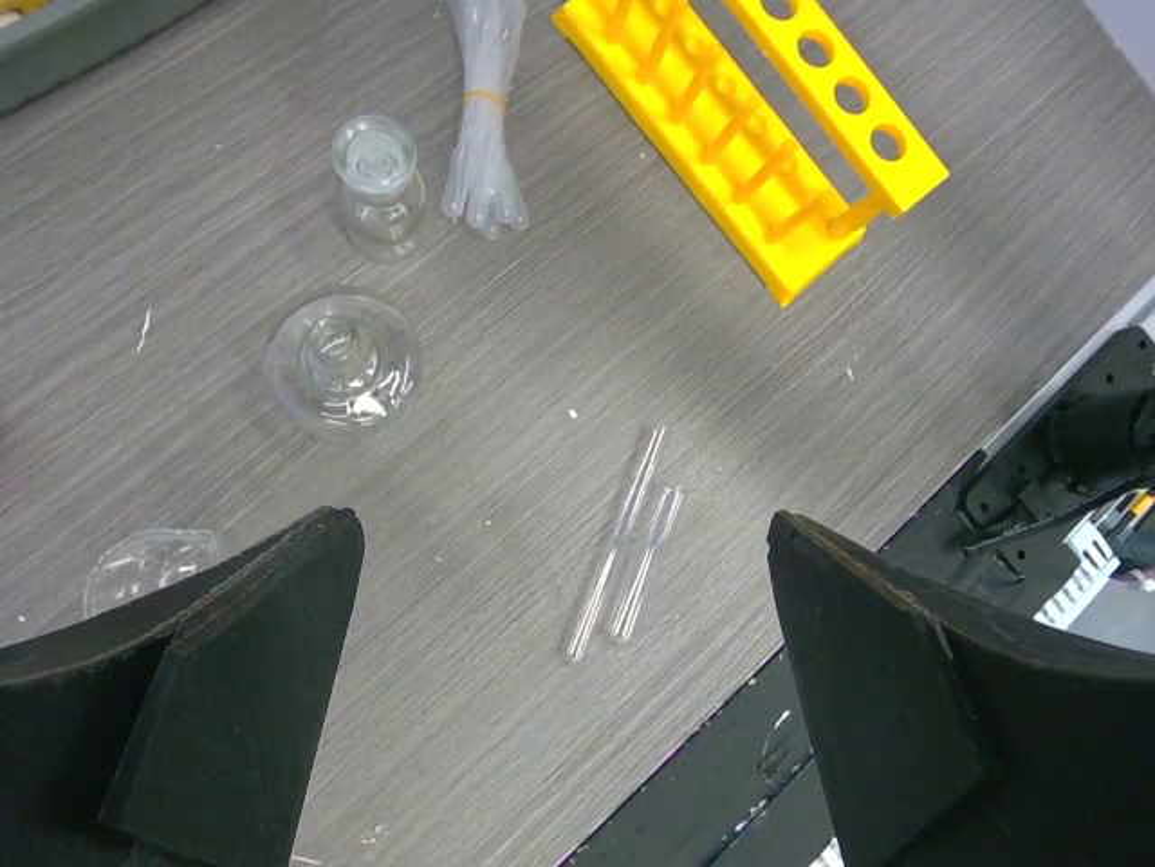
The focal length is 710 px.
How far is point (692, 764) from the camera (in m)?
0.412
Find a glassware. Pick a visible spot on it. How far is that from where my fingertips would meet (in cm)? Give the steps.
Where the fingertips would meet: at (563, 524), depth ≈ 14.9 cm
Glassware: at (374, 152), depth ≈ 32.9 cm
Ahead = object depth - fingertip depth = 32.9 - 14.9 = 18.0 cm
Right of the fingertips ≈ -9.2 cm
Down from the fingertips ≈ -15.1 cm
Total distance = sqrt(ahead^2 + right^2 + down^2) = sqrt(18.0^2 + (-9.2)^2 + (-15.1)^2) = 25.2 cm
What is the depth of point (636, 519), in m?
0.422
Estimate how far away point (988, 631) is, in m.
0.082
